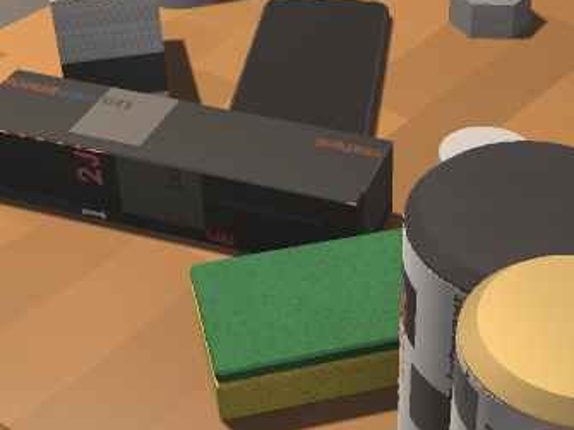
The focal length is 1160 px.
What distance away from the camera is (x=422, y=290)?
313mm

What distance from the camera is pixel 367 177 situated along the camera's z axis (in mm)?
454

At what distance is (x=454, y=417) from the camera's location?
10.21 inches

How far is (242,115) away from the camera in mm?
492

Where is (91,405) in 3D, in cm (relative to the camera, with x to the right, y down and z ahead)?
(-6.8, 6.7, 41.6)

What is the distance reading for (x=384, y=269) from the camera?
42.9 centimetres

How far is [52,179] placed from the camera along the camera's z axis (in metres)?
0.495

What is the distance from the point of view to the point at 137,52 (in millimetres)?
549

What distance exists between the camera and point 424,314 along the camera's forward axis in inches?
12.46

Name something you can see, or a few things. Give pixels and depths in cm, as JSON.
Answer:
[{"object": "phone", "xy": [316, 62], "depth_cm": 58.2}, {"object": "box", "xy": [107, 11], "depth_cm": 53.3}]
